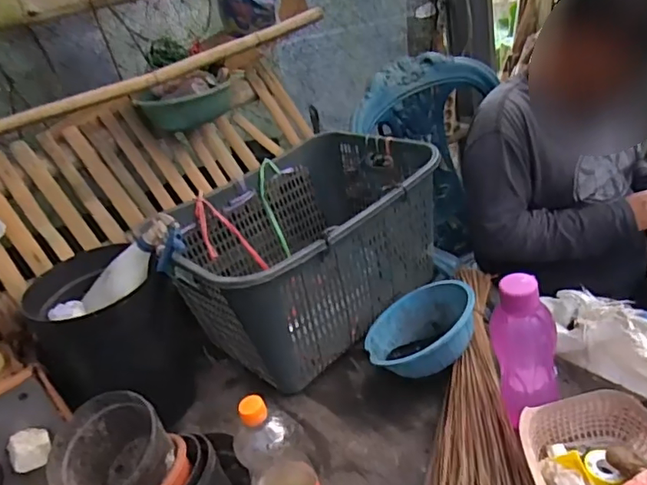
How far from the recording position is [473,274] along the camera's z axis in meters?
1.086

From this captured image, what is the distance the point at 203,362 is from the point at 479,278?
24.07 inches

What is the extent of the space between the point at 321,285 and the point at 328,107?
85.8cm

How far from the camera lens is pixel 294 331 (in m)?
0.942

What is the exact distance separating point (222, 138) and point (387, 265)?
532 millimetres

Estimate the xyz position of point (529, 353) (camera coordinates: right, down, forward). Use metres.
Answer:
(0.282, 0.151, 0.713)

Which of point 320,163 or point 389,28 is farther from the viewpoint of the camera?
point 389,28

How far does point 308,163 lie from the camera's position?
4.329ft

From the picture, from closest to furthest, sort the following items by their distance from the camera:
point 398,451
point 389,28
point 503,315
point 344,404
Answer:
point 503,315, point 398,451, point 344,404, point 389,28

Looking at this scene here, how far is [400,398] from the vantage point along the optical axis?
3.148 ft

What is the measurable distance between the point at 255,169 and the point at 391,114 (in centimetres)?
38.1

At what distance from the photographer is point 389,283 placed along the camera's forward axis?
1.087m

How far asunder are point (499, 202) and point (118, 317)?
744mm

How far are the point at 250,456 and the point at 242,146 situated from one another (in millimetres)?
829

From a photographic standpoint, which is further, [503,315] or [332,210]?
[332,210]

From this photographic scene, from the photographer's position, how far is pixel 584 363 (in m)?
0.872

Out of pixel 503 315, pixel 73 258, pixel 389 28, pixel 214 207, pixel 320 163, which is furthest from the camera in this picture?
pixel 389 28

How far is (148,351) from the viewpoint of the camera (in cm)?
92.5

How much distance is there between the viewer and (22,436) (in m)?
0.885

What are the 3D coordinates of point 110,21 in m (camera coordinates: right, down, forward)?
(-0.448, -0.468, 1.155)

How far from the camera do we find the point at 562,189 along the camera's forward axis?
3.645 ft

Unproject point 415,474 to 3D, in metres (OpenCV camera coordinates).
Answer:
(0.140, 0.351, 0.805)
